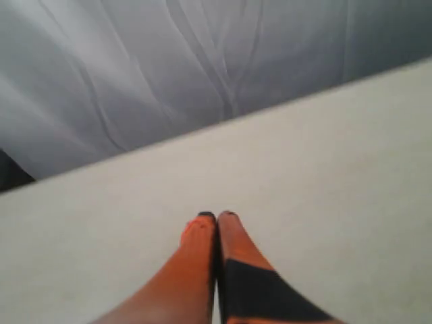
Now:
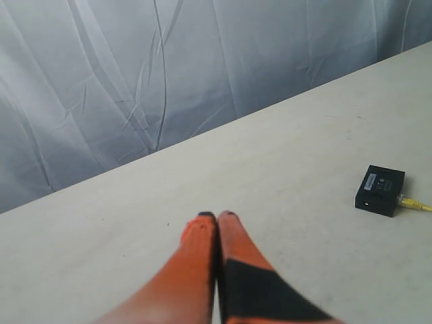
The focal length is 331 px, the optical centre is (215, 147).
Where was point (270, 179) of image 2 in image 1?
[410, 202]
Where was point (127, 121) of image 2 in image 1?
[203, 69]
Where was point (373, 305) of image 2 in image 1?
out of view
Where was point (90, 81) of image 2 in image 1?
[162, 17]
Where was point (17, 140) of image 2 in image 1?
[73, 88]
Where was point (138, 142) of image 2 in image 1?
[214, 95]
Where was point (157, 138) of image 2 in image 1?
[237, 90]
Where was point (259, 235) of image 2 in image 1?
[396, 303]
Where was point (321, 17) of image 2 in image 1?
out of view
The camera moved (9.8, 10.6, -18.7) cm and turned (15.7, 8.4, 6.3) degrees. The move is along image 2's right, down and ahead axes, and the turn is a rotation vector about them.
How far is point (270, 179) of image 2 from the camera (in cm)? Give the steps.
In image 1: (410, 202)
Lens distortion: small
Without the rotation = (410, 202) rotated by (-15.7, -8.4, -6.3) degrees = (371, 274)
Disparity in x = 371 - 270 = 101 px
Pixels from centre = 371 - 215 = 156 px
Depth = (focal length * move right - pixels from centre * move ahead) / disparity = (331 * 9.8 - 156 * (-18.7)) / 101 = (3243.8 - (-2917.2)) / 101 = 6161 / 101 = 61.0 cm
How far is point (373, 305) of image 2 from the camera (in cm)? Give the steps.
In image 1: out of view, so can't triangulate
Depth ≈ 39.8 cm
